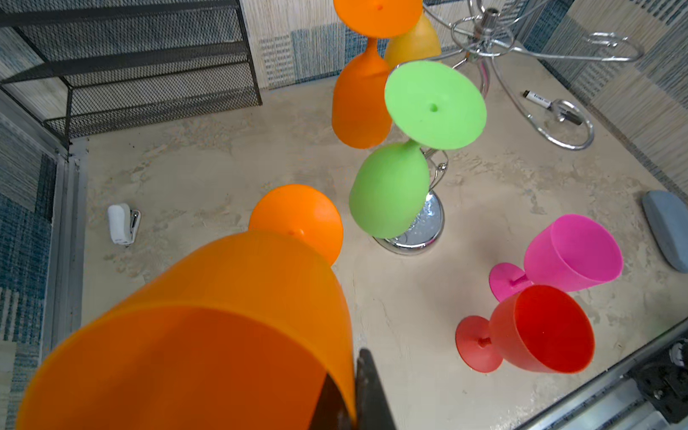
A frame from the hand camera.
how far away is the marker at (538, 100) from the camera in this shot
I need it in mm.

Approx. 681 mm

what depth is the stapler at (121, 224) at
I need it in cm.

Approx. 46.2 cm

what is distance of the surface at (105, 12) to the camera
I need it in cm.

Approx. 42.8 cm

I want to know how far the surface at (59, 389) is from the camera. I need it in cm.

Approx. 7.7 cm

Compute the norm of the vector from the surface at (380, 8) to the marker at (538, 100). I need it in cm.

Approx. 64.0 cm

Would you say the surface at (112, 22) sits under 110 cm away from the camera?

Yes

